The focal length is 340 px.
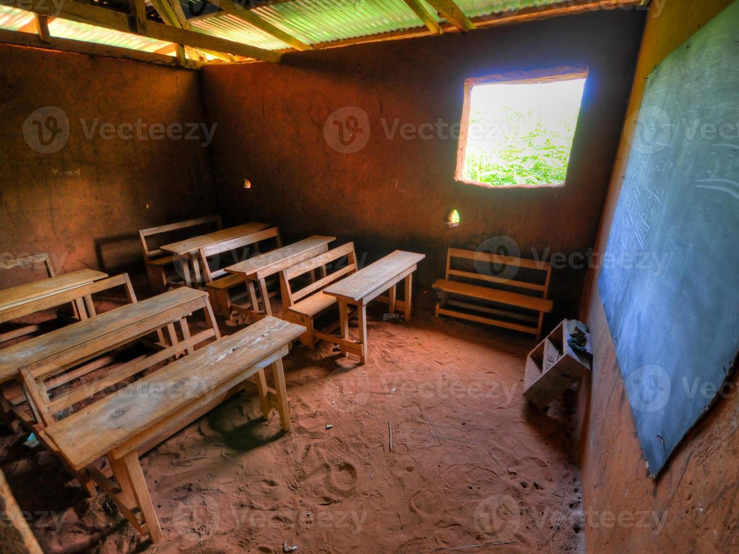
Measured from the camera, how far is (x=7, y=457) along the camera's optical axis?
10.0ft

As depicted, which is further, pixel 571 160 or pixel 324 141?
pixel 324 141

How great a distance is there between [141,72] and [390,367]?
20.8ft

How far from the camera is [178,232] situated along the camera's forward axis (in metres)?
6.84

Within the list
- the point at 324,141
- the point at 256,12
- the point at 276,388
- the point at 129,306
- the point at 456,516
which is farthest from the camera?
the point at 324,141

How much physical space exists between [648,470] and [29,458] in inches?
173

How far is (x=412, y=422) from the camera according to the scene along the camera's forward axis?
3251mm

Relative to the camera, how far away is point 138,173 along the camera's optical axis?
6.20 metres

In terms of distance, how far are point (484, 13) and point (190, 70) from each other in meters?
5.39

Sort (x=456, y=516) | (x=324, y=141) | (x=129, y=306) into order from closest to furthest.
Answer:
(x=456, y=516)
(x=129, y=306)
(x=324, y=141)

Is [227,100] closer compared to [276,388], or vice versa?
[276,388]

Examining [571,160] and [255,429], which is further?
[571,160]

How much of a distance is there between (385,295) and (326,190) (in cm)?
208

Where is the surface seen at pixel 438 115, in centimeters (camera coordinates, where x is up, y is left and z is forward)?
(222, -96, 466)

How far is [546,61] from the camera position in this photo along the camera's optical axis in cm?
384

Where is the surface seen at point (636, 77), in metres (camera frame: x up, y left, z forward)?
(2.00, -2.69, 3.30)

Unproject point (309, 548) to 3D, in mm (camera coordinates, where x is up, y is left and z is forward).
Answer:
(-1791, 388, 2287)

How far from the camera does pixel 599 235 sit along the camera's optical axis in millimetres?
3905

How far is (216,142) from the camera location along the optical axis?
6904 millimetres

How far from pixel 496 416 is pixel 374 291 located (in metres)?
1.83

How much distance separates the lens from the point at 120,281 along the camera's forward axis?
13.8ft

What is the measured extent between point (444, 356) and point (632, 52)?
388 cm

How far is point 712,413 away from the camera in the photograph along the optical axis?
3.24 ft
